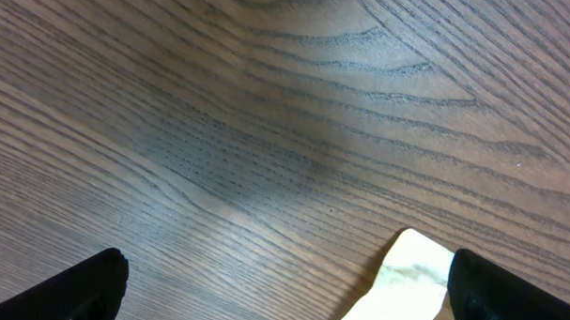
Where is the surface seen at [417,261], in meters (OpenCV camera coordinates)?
(0.088, 0.067, 0.202)

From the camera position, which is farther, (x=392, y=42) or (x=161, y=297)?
(x=161, y=297)

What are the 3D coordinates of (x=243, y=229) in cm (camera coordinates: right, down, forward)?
(-2.6, 4.4, 19.2)

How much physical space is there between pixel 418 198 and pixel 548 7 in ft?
0.372

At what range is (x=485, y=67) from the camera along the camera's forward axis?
155mm

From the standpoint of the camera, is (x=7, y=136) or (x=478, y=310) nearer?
(x=478, y=310)

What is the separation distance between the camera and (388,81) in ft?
0.518

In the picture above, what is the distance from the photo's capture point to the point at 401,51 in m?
0.152

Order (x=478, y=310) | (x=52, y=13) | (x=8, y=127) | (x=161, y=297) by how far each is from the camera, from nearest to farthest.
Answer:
(x=478, y=310) < (x=52, y=13) < (x=8, y=127) < (x=161, y=297)

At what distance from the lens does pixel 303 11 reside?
0.145 meters

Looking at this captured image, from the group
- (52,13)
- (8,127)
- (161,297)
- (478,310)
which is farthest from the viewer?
(161,297)

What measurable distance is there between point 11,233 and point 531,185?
0.324 m

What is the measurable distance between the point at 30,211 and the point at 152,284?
89mm

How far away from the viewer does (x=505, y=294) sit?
0.220 ft

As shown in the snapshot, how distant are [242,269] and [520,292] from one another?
164 mm

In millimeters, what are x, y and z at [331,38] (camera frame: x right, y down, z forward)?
(23, -60, 150)

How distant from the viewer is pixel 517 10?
0.475 ft

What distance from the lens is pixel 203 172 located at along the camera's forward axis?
0.581 ft

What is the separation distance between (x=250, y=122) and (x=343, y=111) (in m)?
0.051

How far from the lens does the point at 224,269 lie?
0.669ft

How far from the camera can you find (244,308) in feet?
0.713

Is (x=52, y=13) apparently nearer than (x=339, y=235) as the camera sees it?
Yes

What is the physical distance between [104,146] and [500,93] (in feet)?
0.715
